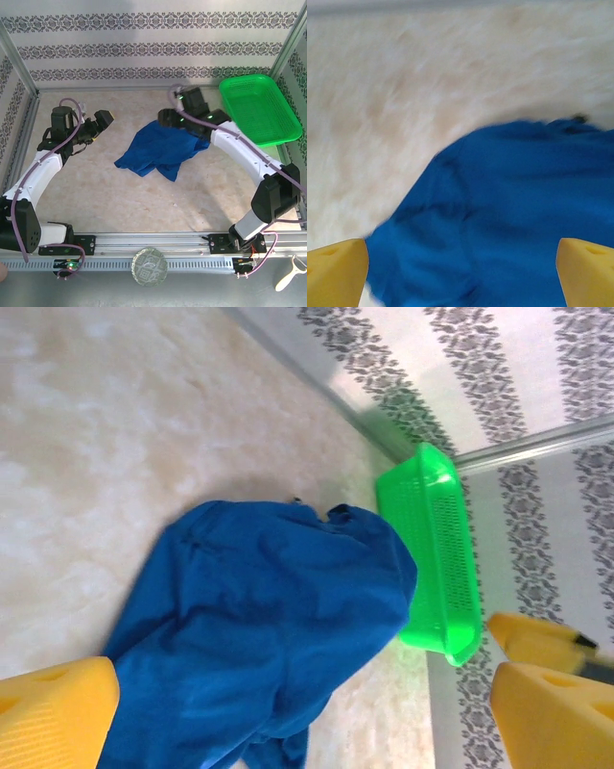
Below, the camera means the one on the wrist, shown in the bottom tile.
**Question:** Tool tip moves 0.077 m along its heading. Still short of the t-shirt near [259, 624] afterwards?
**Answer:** Yes

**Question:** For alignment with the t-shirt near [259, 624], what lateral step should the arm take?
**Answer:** Around 37 mm to the left.

